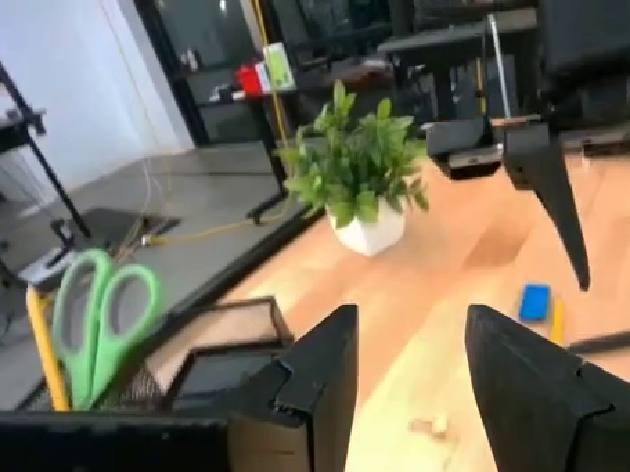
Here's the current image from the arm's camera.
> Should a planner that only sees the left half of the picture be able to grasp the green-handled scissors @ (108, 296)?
yes
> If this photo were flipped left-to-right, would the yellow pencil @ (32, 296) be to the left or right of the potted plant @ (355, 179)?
right
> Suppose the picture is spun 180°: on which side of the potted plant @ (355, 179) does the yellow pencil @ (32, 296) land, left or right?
right
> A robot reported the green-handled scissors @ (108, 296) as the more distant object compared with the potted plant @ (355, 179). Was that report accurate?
no
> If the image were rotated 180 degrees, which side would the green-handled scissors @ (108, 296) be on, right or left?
right
